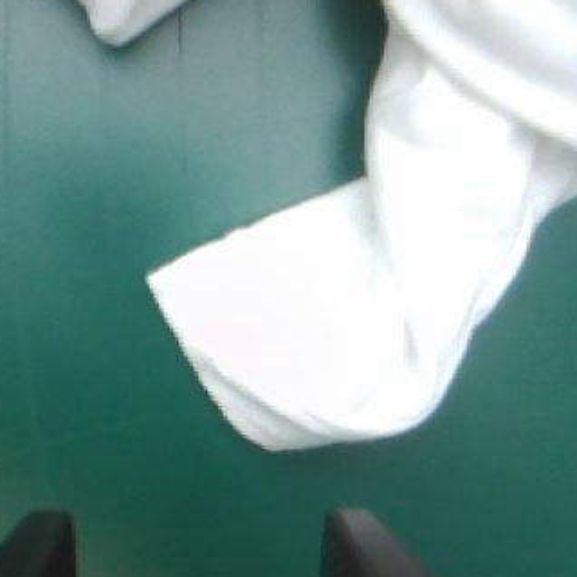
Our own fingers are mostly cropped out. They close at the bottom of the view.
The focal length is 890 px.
In gripper coordinates, the offset from the fingertips to the T-shirt near (491, 114) is 2 inches to the right, 2 inches up and 2 inches forward.
